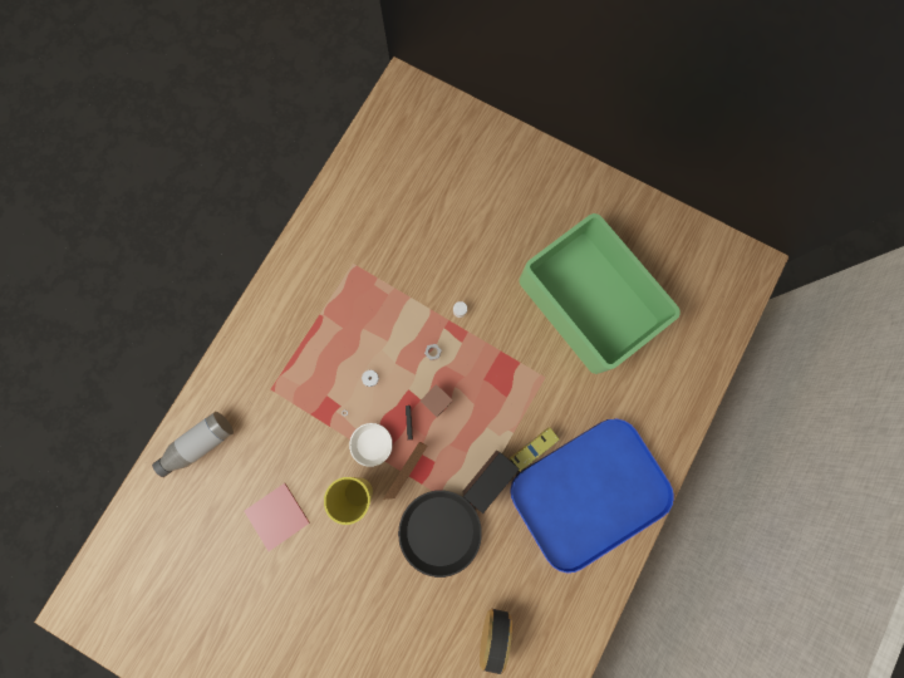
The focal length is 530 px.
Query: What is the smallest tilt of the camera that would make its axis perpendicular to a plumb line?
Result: Approximately 81°.
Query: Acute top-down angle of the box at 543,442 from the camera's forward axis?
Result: Approximately 52°.
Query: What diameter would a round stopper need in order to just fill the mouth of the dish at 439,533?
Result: Approximately 13.0 cm.
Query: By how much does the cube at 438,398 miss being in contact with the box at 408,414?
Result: Approximately 1.9 cm.
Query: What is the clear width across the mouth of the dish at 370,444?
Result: Approximately 6.7 cm.
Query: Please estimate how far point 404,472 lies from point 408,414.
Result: Approximately 9.5 cm.
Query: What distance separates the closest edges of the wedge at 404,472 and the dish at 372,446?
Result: Approximately 3.2 cm.
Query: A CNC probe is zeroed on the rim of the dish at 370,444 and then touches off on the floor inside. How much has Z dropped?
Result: Approximately 2.0 cm.
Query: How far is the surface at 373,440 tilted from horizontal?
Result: Approximately 0°.
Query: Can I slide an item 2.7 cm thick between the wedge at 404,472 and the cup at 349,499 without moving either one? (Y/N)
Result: N.
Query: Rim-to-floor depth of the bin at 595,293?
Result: Approximately 7.7 cm.
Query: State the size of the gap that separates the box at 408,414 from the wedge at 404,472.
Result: Approximately 1.3 cm.
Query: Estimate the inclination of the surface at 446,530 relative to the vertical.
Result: Approximately 90°.
